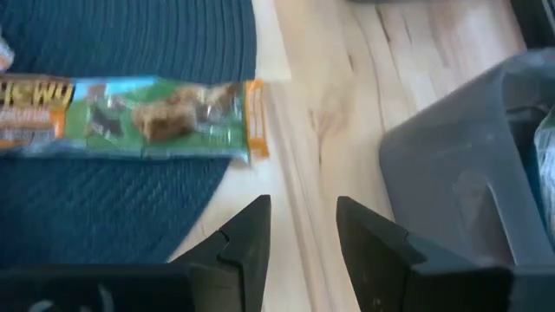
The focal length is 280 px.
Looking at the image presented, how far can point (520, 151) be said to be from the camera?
20.4 cm

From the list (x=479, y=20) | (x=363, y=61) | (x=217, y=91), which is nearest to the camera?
(x=217, y=91)

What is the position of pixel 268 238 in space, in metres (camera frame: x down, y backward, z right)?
(0.026, -0.092, -0.003)

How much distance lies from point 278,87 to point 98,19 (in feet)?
0.32

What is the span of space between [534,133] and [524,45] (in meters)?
0.09

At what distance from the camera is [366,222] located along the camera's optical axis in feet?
0.26

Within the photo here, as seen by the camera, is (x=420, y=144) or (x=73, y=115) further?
(x=420, y=144)

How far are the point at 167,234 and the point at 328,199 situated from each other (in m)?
0.08

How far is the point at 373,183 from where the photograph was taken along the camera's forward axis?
0.554 ft

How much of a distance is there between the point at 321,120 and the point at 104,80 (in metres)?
0.11

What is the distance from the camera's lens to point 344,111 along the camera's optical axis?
173 mm

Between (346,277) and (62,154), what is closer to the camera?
(62,154)

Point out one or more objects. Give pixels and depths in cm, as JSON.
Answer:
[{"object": "grey bin wall", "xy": [469, 181], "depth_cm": 12.4}]

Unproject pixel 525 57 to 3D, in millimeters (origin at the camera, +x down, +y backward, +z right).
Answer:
(-41, -113, 100)

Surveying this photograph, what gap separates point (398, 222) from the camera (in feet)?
0.55

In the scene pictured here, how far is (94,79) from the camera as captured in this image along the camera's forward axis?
13.1 centimetres

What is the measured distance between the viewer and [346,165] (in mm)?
166

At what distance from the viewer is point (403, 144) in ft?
0.53
